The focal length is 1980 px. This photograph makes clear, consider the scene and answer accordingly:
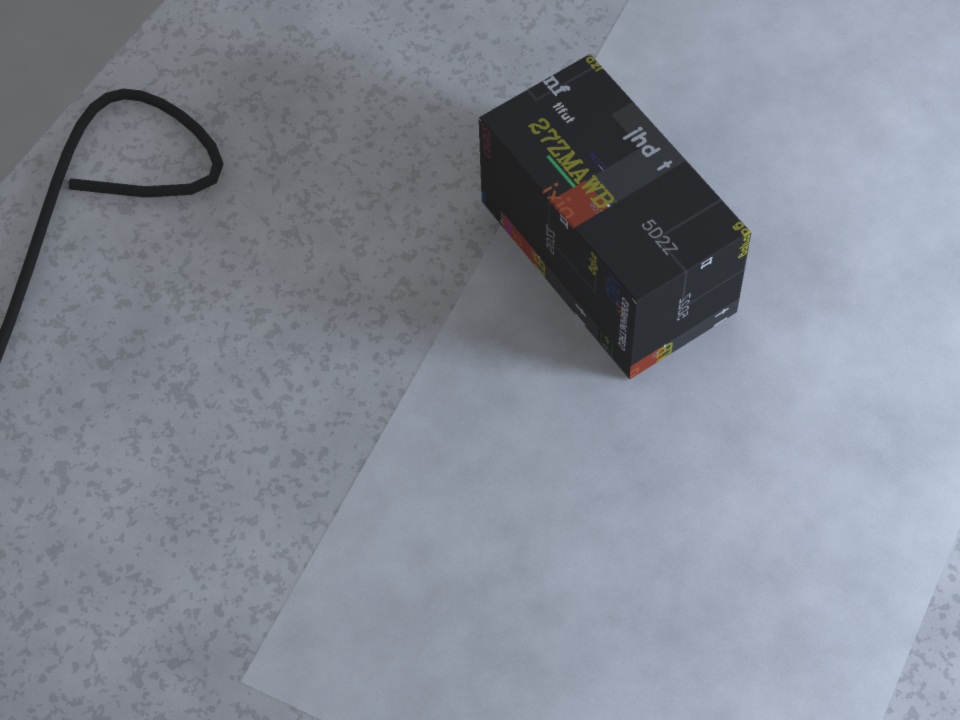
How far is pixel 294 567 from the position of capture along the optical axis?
918 millimetres

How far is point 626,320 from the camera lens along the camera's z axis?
3.021 ft

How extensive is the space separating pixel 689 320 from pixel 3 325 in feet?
1.106

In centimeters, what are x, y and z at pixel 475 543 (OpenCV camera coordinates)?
(-0.2, 8.5, 92.2)

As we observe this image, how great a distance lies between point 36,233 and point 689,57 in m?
0.354

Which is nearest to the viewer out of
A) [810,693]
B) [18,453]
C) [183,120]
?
[810,693]

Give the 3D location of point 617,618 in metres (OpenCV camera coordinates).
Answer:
(0.063, 0.118, 0.902)

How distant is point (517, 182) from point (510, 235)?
0.184ft

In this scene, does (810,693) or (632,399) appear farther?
(632,399)

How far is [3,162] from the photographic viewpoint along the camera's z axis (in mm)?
2168

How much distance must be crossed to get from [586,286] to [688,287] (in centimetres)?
5.2

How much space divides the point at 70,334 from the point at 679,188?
1.013 ft

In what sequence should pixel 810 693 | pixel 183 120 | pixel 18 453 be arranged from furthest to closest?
pixel 183 120 → pixel 18 453 → pixel 810 693

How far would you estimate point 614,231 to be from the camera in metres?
0.916

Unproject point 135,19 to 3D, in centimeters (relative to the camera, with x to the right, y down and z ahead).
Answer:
(-39.3, -38.8, 226.0)

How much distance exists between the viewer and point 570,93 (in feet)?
3.131

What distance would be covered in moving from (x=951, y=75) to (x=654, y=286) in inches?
9.94

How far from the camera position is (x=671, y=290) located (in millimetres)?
910

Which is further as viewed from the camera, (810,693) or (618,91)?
(618,91)

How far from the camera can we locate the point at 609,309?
36.73 inches

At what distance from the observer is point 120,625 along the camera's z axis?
0.906 meters

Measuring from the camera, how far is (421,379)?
0.965 meters
